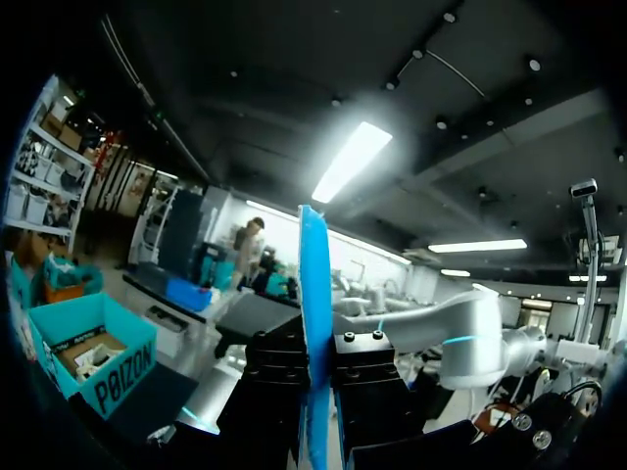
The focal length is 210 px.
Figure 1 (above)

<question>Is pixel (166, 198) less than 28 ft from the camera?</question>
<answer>yep</answer>
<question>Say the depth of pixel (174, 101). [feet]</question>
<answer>7.5</answer>
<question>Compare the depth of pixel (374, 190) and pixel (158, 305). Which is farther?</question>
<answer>pixel (374, 190)</answer>
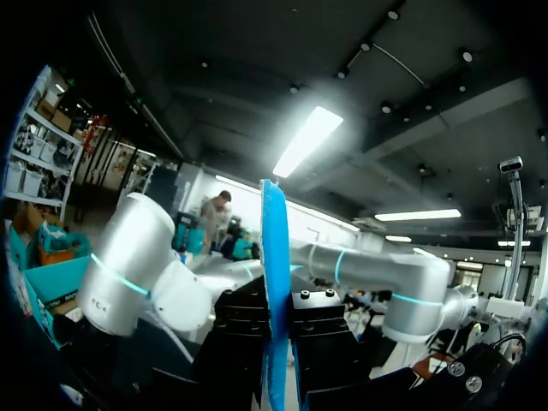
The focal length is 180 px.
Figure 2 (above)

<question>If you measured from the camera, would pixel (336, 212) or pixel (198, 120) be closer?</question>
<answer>pixel (198, 120)</answer>
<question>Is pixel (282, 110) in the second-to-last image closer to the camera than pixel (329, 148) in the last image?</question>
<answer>yep</answer>
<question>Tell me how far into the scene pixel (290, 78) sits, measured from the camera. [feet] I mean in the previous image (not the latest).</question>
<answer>6.3</answer>
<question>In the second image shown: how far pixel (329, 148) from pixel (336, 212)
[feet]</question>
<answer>8.0</answer>
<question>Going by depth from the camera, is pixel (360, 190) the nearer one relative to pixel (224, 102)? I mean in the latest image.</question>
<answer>nope</answer>
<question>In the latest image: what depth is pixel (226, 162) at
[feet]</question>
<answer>15.9</answer>
